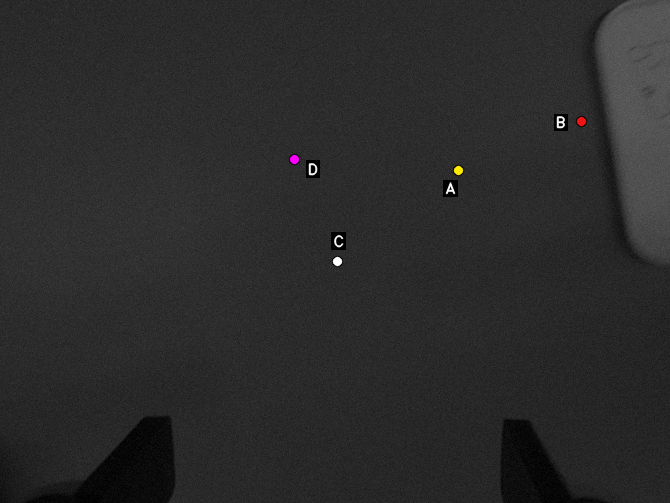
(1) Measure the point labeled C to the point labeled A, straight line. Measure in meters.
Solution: 0.130 m
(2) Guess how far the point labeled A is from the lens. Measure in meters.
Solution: 0.471 m
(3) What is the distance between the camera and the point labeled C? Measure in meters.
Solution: 0.488 m
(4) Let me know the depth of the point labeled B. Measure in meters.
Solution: 0.458 m
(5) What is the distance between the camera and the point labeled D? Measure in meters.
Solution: 0.479 m
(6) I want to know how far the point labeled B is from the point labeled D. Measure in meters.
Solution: 0.246 m
